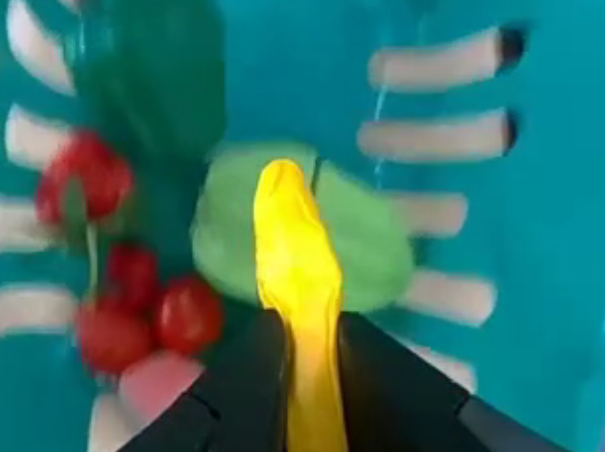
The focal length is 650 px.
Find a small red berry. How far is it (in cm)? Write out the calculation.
Position in the image: (187, 310)
Edge pixels: (189, 276), (189, 355)
Span in pixels = 355 - 276 = 79 px
Actual span ≈ 2.6 cm
Depth = focal length · actual span / span in pixels = 650 · 2.6 / 79 = 21.4 cm
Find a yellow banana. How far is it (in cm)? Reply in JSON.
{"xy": [298, 266], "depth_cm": 10.9}
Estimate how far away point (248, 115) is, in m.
0.231
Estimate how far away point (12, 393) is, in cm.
18.6
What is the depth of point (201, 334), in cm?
21.0
